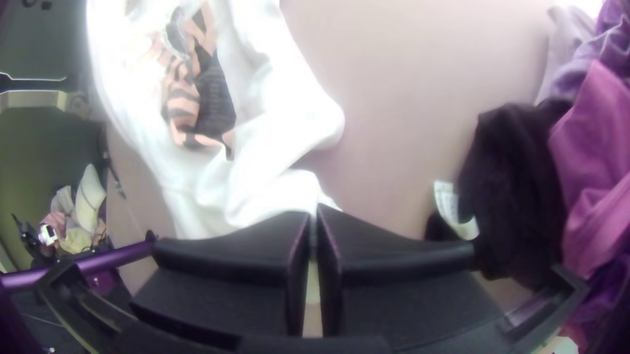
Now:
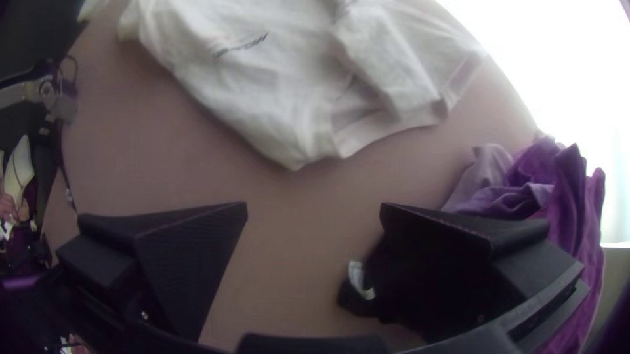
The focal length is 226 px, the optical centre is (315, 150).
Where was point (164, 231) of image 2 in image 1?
on the gripper
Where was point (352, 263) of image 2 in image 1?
[438, 184]
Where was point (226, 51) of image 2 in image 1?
out of view
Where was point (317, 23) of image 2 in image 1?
out of view
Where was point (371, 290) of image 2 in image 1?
[472, 222]
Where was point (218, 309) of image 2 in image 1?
hidden
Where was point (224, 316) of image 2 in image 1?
hidden
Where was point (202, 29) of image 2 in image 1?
out of view
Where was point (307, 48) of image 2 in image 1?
out of view
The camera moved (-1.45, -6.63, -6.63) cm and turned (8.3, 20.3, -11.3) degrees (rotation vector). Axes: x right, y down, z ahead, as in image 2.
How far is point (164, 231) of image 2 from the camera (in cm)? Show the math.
Match in image 1: it moves with the camera, so can't triangulate
Depth by eye ≈ 4.7 cm
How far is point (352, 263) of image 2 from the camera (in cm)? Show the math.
Match in image 1: (438, 184)
Lens distortion: too large to triangulate
Depth by eye ≈ 22.7 cm
